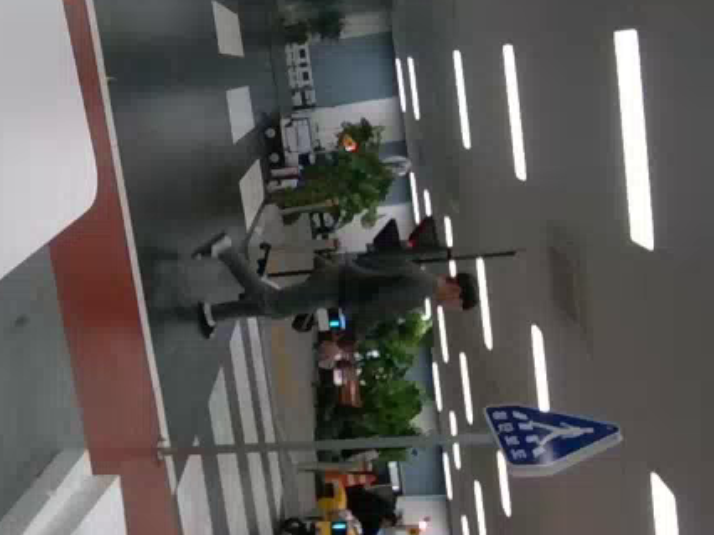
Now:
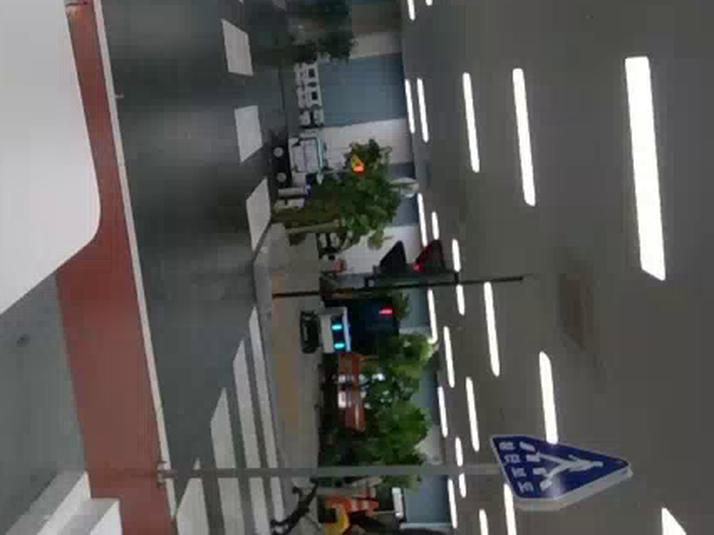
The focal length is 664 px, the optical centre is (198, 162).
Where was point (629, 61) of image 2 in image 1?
[617, 34]
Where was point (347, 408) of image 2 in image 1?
[343, 385]
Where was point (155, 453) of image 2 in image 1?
[154, 431]
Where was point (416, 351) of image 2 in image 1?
[410, 327]
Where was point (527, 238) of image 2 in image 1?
[518, 213]
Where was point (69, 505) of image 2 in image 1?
[71, 482]
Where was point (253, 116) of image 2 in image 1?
[245, 97]
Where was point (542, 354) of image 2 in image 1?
[534, 327]
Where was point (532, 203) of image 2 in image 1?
[522, 178]
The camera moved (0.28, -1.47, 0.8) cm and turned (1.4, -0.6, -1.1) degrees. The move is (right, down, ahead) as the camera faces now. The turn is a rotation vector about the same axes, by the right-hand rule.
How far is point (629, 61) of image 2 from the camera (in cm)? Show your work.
In image 1: (617, 34)
Lens distortion: small
With the camera's turn undone = (617, 34) rotated by (-1.4, 0.6, 1.1) degrees = (627, 58)
Parallax in y = 58 - 61 = -3 px, too small to triangulate
Estimated depth ≈ 370.2 cm
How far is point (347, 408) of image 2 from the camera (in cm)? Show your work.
In image 1: (343, 385)
Lens distortion: small
With the camera's turn undone = (343, 385) rotated by (-1.4, 0.6, 1.1) degrees = (347, 407)
Parallax in y = 407 - 408 = -1 px, too small to triangulate
Estimated depth ≈ 1027.3 cm
